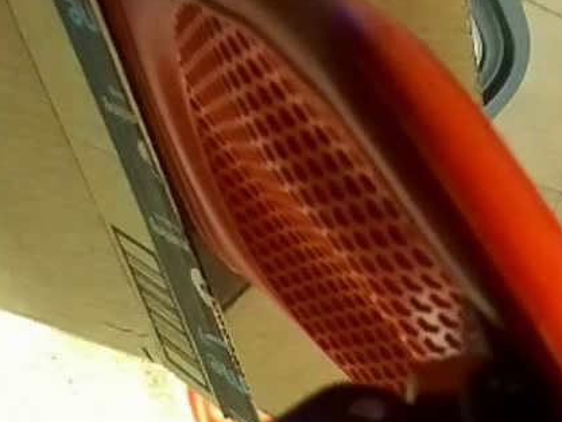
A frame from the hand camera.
pixel (519, 305) camera depth ... 0.12 metres
excess range of pixel (30, 387) relative to pixel (321, 402) ... 0.64 metres
camera range to pixel (105, 360) ... 0.79 metres
range to pixel (543, 378) ... 0.12 metres
estimated depth of pixel (421, 144) ... 0.13 metres
camera depth of pixel (441, 181) ... 0.13 metres
